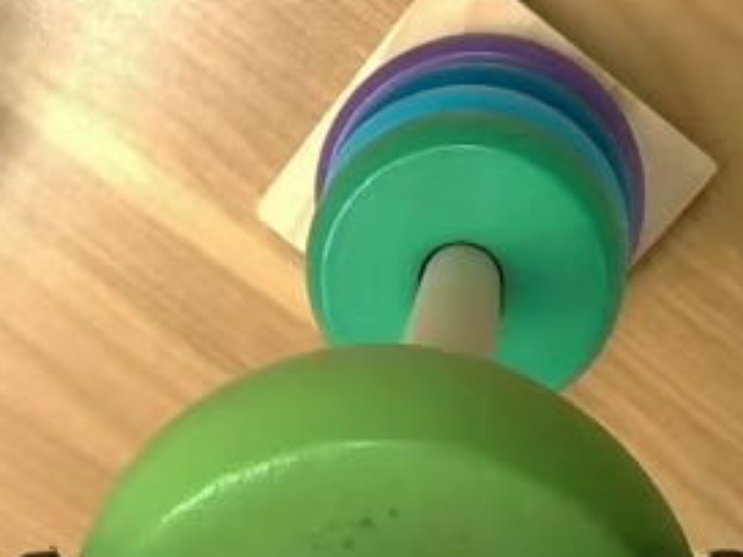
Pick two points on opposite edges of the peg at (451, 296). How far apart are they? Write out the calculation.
Actual size ≈ 1.3 cm
Edge pixels: (417, 290), (497, 306)
Size in the image = sqrt((497 - 417)^2 + (306 - 290)^2) = 82 px
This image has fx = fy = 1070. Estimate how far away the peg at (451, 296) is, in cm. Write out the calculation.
Depth = focal length * actual size / size in the image = 1070 * 1.3 / 82 = 17.0 cm
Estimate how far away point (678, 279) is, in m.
0.286
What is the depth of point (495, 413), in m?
0.081
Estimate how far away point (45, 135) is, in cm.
29.7
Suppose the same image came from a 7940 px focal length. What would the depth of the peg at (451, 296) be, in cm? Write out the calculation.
Depth = focal length * actual size / size in the image = 7940 * 1.3 / 82 = 125.9 cm
